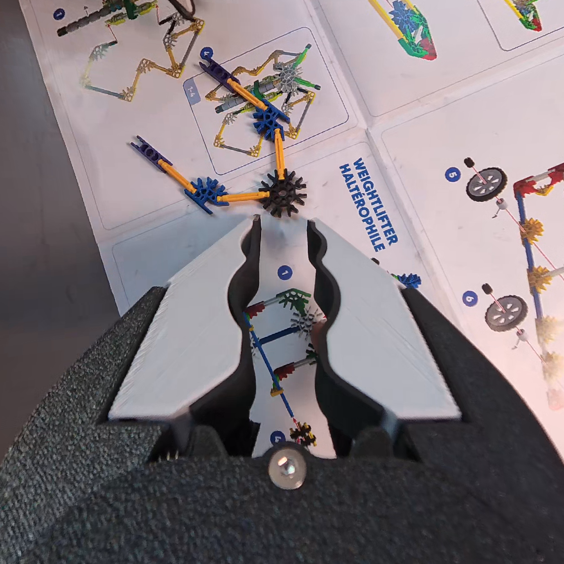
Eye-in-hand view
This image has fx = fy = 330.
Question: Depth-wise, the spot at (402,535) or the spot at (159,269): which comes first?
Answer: spot at (402,535)

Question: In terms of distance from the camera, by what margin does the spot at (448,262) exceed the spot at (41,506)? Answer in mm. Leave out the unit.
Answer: 92

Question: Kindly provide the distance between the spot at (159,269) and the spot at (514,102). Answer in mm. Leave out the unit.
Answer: 184

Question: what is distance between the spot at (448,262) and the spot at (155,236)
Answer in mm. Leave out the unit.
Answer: 139

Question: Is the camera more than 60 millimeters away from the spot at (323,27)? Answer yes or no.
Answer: Yes.

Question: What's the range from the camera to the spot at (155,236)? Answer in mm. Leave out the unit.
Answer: 162

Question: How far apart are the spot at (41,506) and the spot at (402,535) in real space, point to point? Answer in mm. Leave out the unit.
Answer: 54

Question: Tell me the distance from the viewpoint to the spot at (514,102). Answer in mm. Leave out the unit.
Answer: 144

